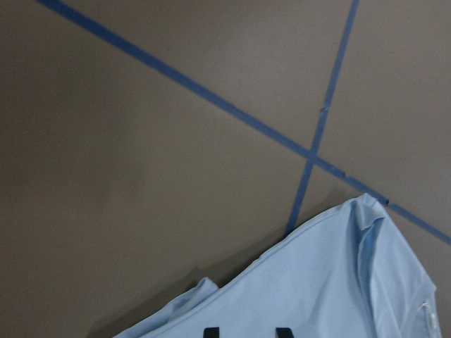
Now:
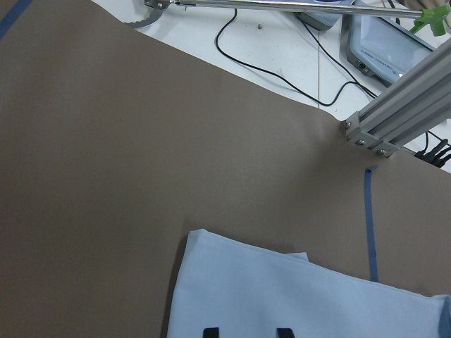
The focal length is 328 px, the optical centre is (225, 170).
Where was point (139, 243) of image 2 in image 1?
out of view
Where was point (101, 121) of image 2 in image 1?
out of view
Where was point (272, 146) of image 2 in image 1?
out of view
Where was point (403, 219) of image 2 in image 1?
out of view
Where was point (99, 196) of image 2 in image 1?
out of view
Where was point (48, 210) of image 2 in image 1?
out of view
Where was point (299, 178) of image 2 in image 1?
out of view
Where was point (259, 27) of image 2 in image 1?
out of view
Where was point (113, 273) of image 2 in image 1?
out of view
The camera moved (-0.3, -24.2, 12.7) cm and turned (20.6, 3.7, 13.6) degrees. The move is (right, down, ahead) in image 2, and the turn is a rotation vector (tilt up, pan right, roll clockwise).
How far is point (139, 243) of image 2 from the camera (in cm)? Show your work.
In image 1: out of view, so can't triangulate
Depth by eye ≈ 25.1 cm
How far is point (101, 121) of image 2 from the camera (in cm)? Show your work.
In image 1: out of view, so can't triangulate
Depth by eye ≈ 28.4 cm
